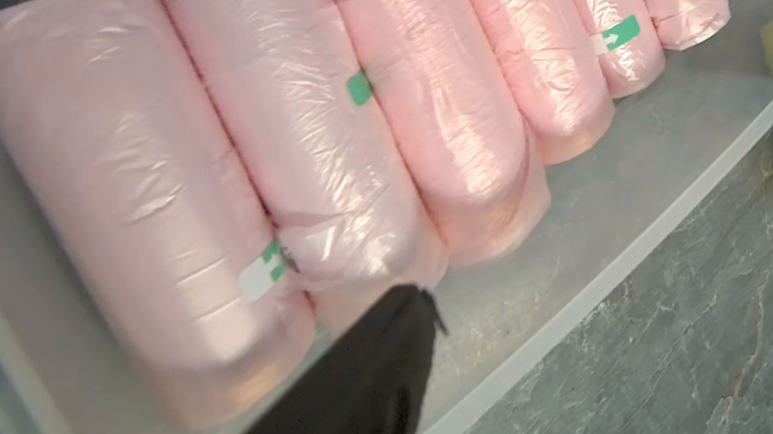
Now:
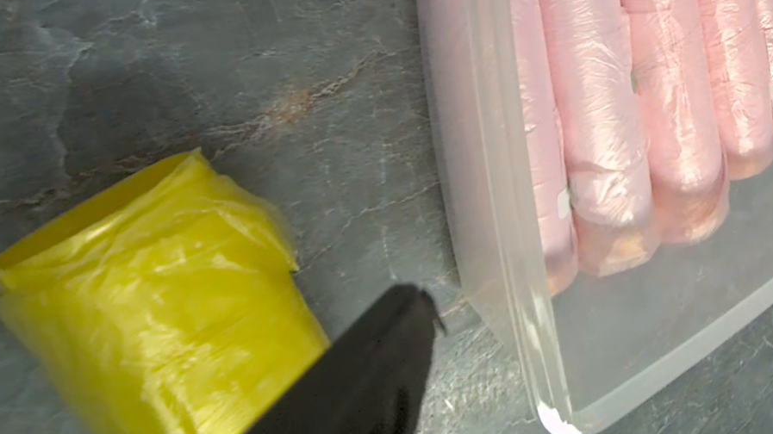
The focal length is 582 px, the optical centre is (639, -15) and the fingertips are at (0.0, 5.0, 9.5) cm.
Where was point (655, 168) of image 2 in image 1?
[424, 184]
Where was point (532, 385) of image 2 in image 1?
out of view
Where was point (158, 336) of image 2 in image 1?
out of view
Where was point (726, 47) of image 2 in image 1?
[510, 11]
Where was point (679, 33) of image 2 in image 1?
[416, 13]
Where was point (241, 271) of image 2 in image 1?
out of view
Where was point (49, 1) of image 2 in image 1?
out of view
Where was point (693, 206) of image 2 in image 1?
[485, 217]
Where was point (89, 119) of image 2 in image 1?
out of view
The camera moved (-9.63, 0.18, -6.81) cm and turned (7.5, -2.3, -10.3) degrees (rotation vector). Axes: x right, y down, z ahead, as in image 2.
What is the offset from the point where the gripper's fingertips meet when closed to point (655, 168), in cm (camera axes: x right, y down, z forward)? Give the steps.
Match in image 1: (424, 184)
Lens distortion: small
Without the rotation = (424, 184) rotated by (-7.5, 2.3, 10.3) degrees = (400, 227)
Disparity in x = 400 − 655 = -255 px
Pixels from centre = 400 − 639 = -239 px
Depth = (focal length × move right − pixels from centre × move ahead) ÷ disparity = (582 × (-9.63) − (-239) × (-6.81)) ÷ (-255) = (-5604.66 − 1627.59) ÷ (-255) = -7232.25 ÷ (-255) = 28.4 cm
Right of the camera ≈ 0.8 cm
Down from the camera ≈ 8.4 cm
Offset = (right, down, depth) − fingertips = (0.8, 8.4, 28.4) − (0.0, 5.0, 9.5) = (0.8, 3.4, 18.9) cm
Would closing now pinch that exact spot? no
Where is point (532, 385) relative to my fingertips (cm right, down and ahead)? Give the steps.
Match in image 1: out of view, so can't triangulate
Depth ≈ 17.9 cm
Right of the camera ≈ -3.3 cm
Down from the camera ≈ 11.6 cm
Offset = (right, down, depth) − fingertips = (-3.3, 11.6, 17.9) − (0.0, 5.0, 9.5) = (-3.3, 6.6, 8.4) cm
Would closing now pinch that exact spot? no
